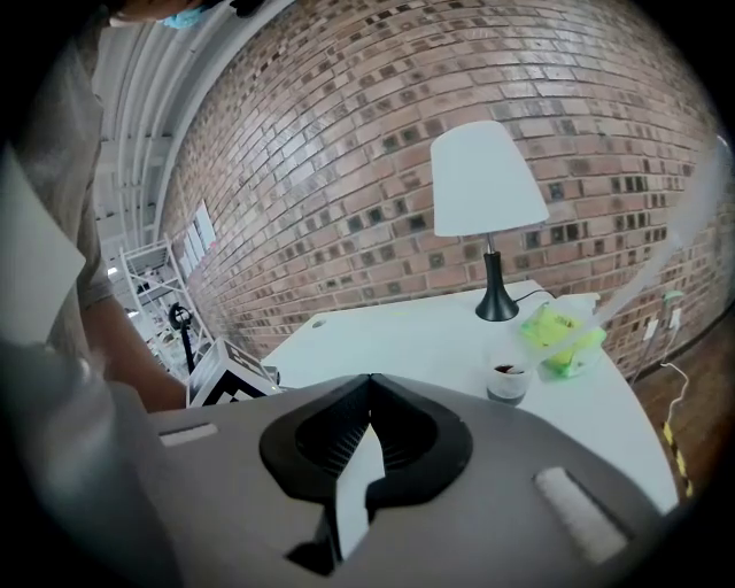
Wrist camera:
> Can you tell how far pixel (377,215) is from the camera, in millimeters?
495 millimeters
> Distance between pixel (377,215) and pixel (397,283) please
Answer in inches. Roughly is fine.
9 inches
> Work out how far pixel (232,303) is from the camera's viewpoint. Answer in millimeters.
1063 millimeters
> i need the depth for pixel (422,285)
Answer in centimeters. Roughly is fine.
53 centimeters
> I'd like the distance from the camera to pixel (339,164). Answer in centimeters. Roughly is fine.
47 centimeters
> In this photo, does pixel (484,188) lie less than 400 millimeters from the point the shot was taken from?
yes
